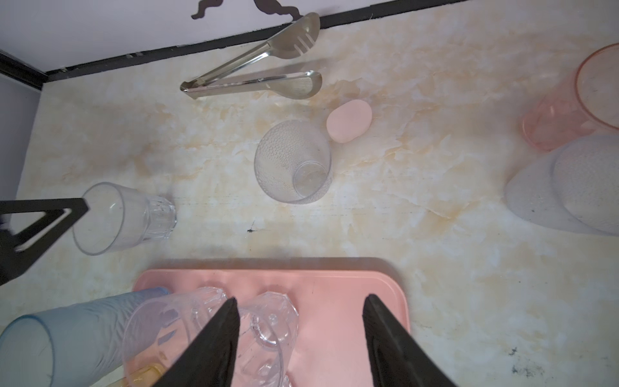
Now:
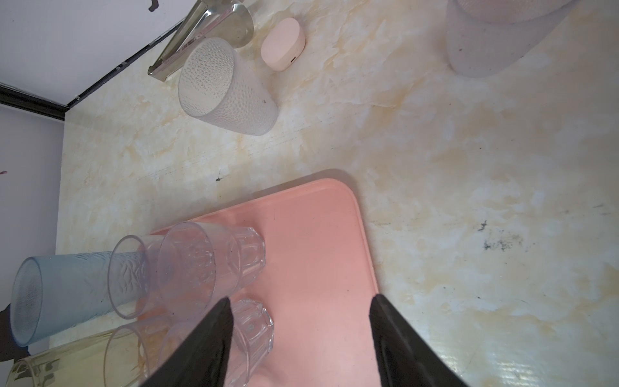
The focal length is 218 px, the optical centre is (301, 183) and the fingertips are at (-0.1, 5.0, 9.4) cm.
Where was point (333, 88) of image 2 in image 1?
[392, 179]
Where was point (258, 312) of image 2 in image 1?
[283, 382]
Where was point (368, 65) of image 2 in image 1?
[429, 170]
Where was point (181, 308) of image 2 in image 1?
out of view
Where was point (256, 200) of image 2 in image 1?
[296, 270]
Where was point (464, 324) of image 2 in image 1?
out of view
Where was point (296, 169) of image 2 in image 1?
[342, 247]
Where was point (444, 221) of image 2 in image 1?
[480, 338]
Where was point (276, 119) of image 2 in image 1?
[328, 189]
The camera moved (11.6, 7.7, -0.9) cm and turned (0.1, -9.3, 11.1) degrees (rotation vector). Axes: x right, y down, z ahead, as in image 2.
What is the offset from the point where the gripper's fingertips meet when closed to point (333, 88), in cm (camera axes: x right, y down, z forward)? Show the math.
Match in image 1: (392, 179)
Lens distortion: small
Corrected for the turn = (392, 179) rotated by (-0.1, 9.3, -11.1) degrees = (434, 156)
Disparity in x = 434 − 333 = 101 px
Pixels from centre = 434 − 301 = 133 px
Depth = (focal length × move right − pixels from centre × move ahead) ÷ disparity = (218 × 11.6 − 133 × (-0.9)) ÷ 101 = (2528.8 − (-119.7)) ÷ 101 = 2648.5 ÷ 101 = 26.2 cm
Right of the camera ≈ 3.9 cm
Down from the camera ≈ -10.8 cm
Offset = (right, down, depth) − fingertips = (3.9, -10.8, 26.2) − (-0.1, 5.0, 9.4) = (4.0, -15.8, 16.8) cm
Would closing now pinch that exact spot? no
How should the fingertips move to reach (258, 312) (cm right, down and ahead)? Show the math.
Match in image 1: (283, 382)
Lens distortion: small
Corrected for the turn = (283, 382) rotated by (-0.1, 9.3, -11.1) degrees = (358, 382)
Disparity in x = 358 − 258 = 100 px
Pixels from centre = 358 − 301 = 57 px
Depth = (focal length × move right − pixels from centre × move ahead) ÷ disparity = (218 × 11.6 − 57 × (-0.9)) ÷ 100 = (2528.8 − (-51.3)) ÷ 100 = 2580.1 ÷ 100 = 25.8 cm
Right of the camera ≈ -5.1 cm
Down from the camera ≈ 14.3 cm
Offset = (right, down, depth) − fingertips = (-5.1, 14.3, 25.8) − (-0.1, 5.0, 9.4) = (-5.0, 9.3, 16.4) cm
Would closing now pinch that exact spot? no
